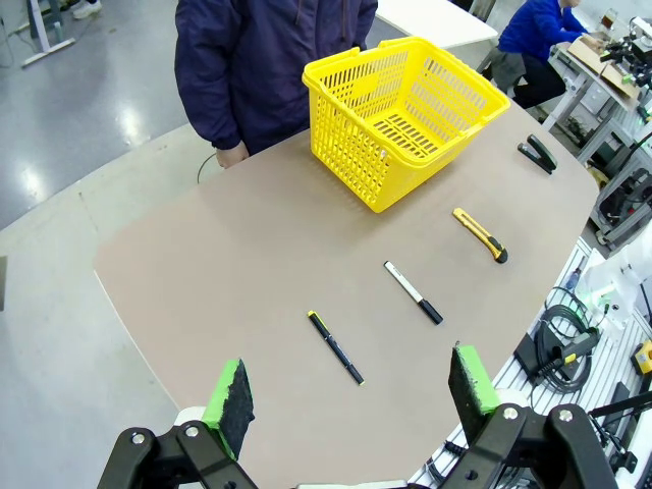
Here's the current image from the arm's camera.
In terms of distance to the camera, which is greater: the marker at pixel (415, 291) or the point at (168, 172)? the point at (168, 172)
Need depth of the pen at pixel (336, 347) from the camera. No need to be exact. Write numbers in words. fifty-three centimetres
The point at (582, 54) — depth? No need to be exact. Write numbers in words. one hundred sixty-nine centimetres
